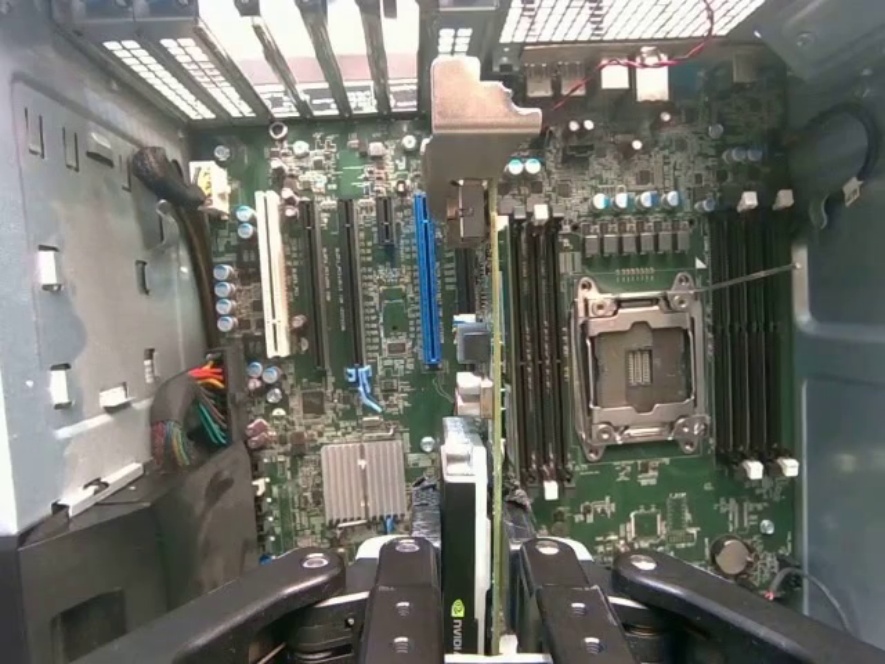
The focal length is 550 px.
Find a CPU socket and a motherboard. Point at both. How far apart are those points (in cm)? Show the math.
CPU socket: pixel (638, 342), depth ≈ 30.3 cm
Motherboard: pixel (638, 206), depth ≈ 29.8 cm
Difference in the image plane ≈ 7.5 cm
Depth difference = 30.3 - 29.8 = 0.5 cm
Straight-line distance = √(difference in the image plane² + depth difference²) = √(7.5² + 0.5²) = 7.5 cm
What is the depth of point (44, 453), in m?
0.166
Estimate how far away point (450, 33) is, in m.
0.202
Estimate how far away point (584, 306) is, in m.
0.301
